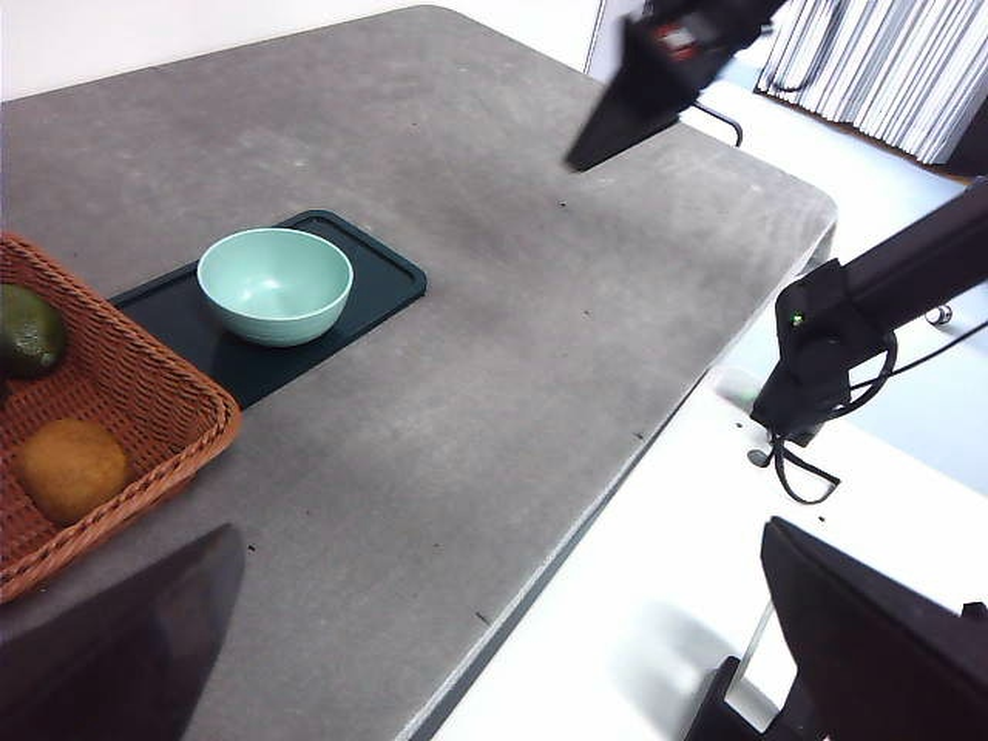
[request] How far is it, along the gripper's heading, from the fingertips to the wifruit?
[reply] 0.268 meters in the pointing direction.
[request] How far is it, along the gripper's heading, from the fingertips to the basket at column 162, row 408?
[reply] 0.345 meters in the pointing direction.
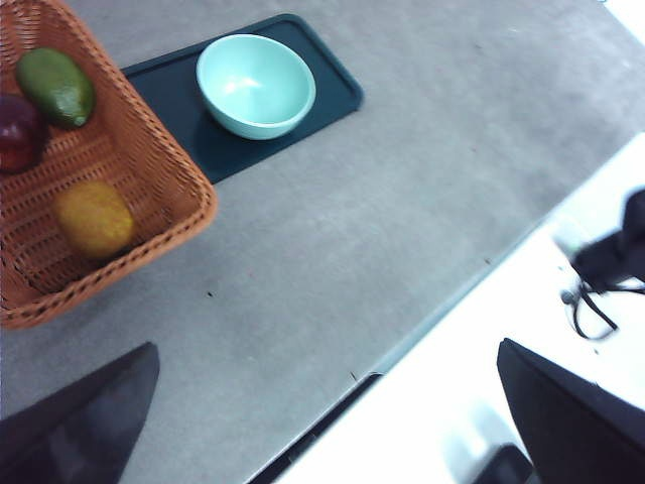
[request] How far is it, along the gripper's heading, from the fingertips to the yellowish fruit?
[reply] 0.251 meters in the pointing direction.
